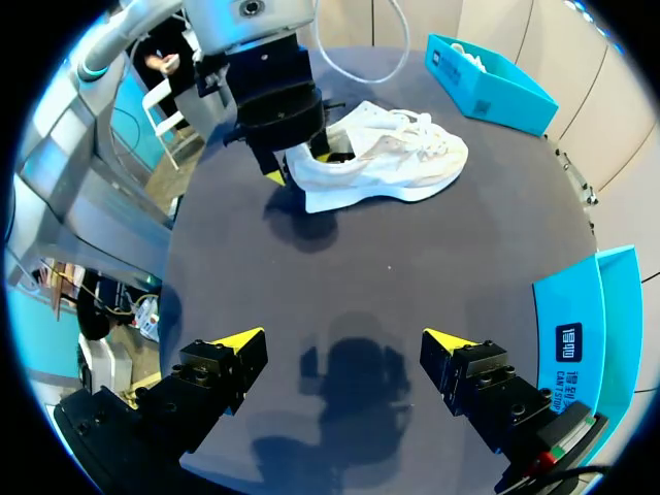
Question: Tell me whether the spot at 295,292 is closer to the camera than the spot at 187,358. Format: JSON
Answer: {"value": false}

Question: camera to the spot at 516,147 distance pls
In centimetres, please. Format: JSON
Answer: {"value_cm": 35.7}

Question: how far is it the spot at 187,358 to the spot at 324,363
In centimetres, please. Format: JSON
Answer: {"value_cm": 20.9}

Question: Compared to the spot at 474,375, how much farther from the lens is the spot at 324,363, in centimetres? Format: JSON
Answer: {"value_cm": 18.3}

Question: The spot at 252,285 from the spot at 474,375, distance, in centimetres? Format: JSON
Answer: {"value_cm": 28.8}

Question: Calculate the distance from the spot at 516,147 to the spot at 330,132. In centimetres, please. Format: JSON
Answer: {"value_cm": 45.3}

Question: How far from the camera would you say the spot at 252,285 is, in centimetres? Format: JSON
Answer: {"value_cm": 28.7}

